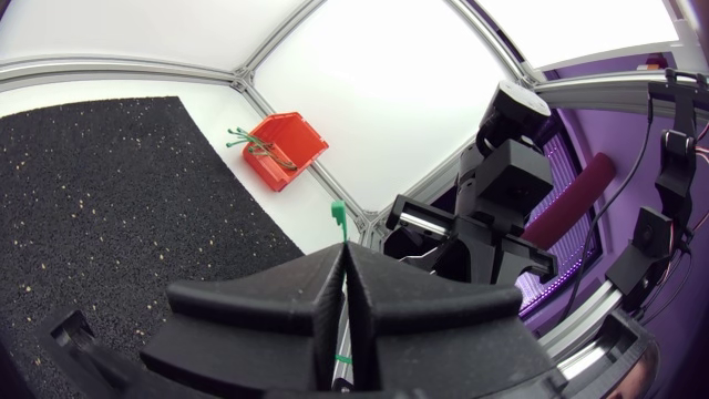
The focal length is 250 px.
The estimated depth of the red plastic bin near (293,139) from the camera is 72.3 cm.
